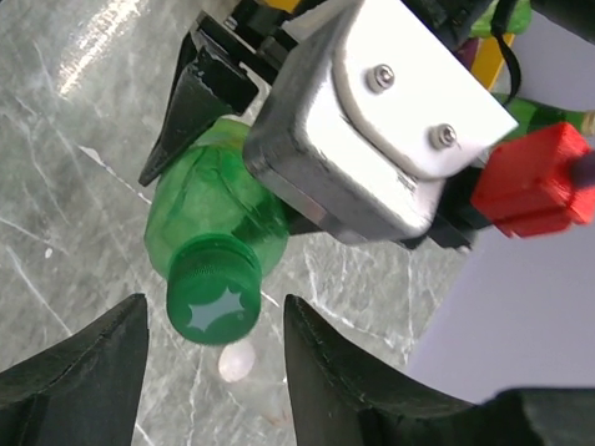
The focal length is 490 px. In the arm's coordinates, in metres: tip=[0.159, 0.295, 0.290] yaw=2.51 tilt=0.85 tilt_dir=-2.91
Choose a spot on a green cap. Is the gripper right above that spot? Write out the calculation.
Green cap: pixel (215, 270)
Spot straight below the gripper: (205, 302)
Error right in the image ~ 0.004 m
Error up in the image ~ 0.009 m
Image right, in the arm's axes = (cos(yaw), sin(yaw)) = (cos(2.51), sin(2.51)) = (-0.807, 0.590)
Image up, in the arm's axes = (-sin(yaw), cos(yaw)) = (-0.590, -0.807)
Move = error right * image right + error up * image up = 0.004 * (-0.807, 0.590) + 0.009 * (-0.590, -0.807) = (-0.009, -0.005) m
Goal = tip + move = (0.159, 0.295) + (-0.009, -0.005) = (0.150, 0.290) m
Length of the move = sqrt((-0.009)**2 + (-0.005)**2) = 0.010 m
Lined up (within 0.02 m)? 0.010 < 0.02, so yes
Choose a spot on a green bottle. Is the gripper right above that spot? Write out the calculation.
Green bottle: pixel (231, 211)
Spot straight below the gripper: (205, 302)
Error right in the image ~ 0.036 m
Error up in the image ~ 0.019 m
Image right, in the arm's axes = (cos(yaw), sin(yaw)) = (cos(2.51), sin(2.51)) = (-0.807, 0.590)
Image up, in the arm's axes = (-sin(yaw), cos(yaw)) = (-0.590, -0.807)
Move = error right * image right + error up * image up = 0.036 * (-0.807, 0.590) + 0.019 * (-0.590, -0.807) = (-0.040, 0.006) m
Goal = tip + move = (0.159, 0.295) + (-0.040, 0.006) = (0.119, 0.301) m
Length of the move = sqrt((-0.040)**2 + 0.006**2) = 0.040 m
Lined up (within 0.02 m)? 0.040 >= 0.02, so no
